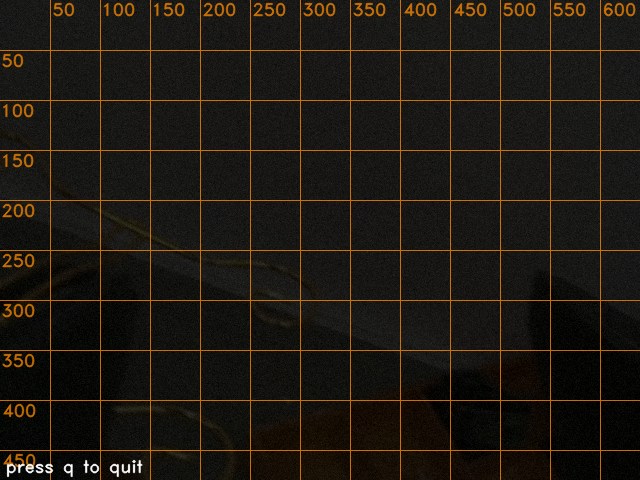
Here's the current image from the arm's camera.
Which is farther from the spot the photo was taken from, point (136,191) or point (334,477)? point (136,191)
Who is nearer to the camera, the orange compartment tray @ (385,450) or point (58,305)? point (58,305)
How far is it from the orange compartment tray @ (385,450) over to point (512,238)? 233 millimeters
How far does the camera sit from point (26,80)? 684 millimeters
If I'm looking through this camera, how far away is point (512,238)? 683 millimeters
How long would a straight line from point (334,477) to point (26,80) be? 470 millimeters
